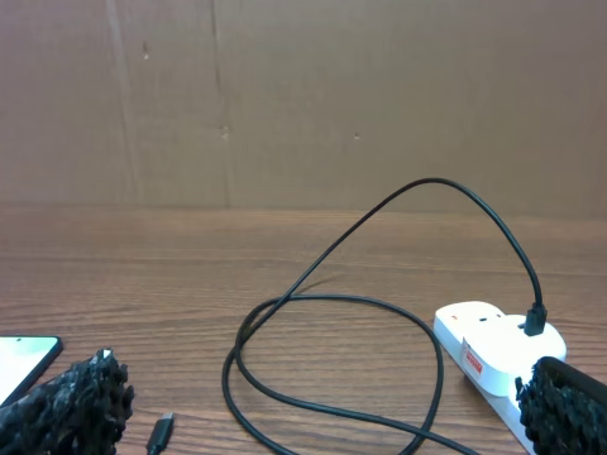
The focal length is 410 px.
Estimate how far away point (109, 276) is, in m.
0.463
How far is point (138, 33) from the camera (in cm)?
54.2
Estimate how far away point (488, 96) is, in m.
0.559
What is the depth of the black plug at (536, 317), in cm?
29.5
